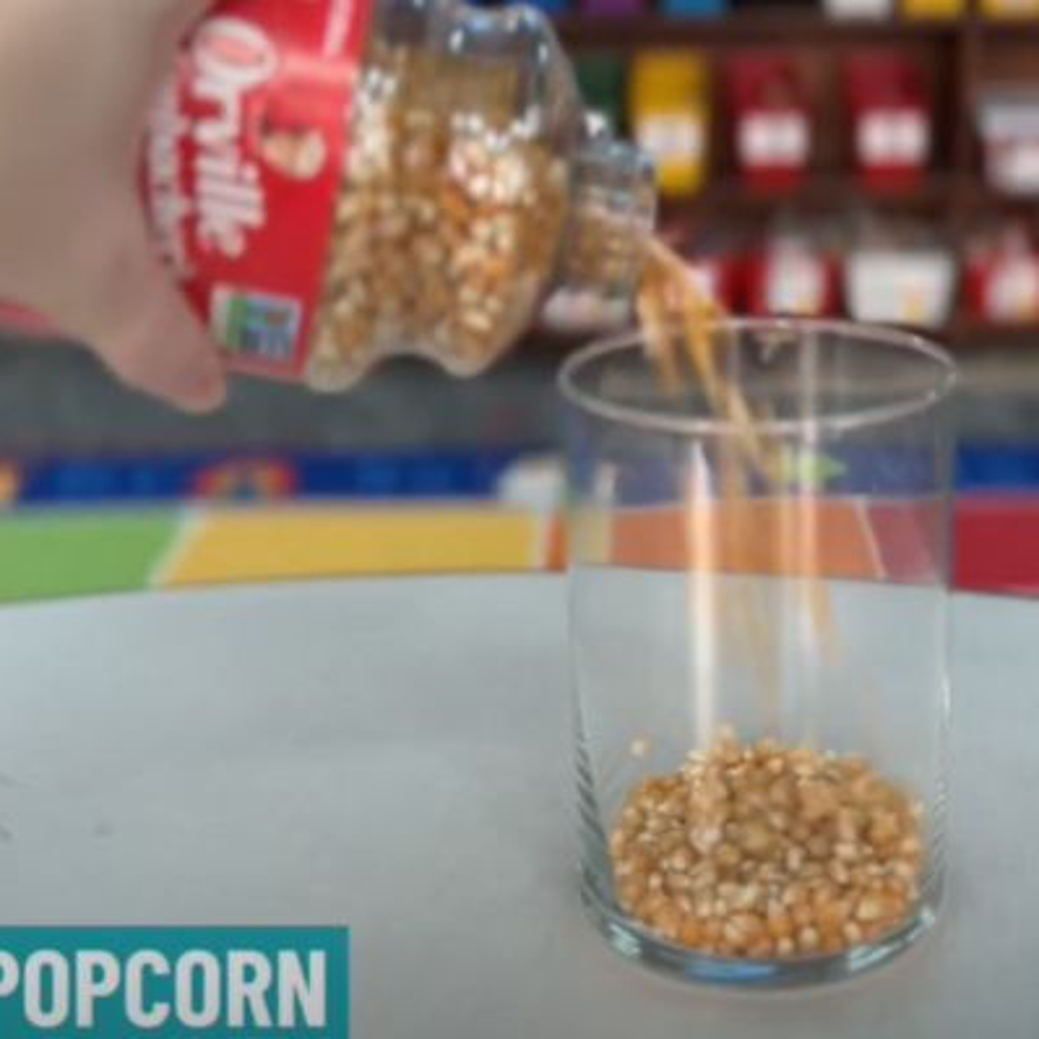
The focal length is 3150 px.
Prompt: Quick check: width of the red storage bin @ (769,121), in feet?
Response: Looks like 0.4 ft.

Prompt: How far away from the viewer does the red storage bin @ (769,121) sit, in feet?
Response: That's 15.5 ft.

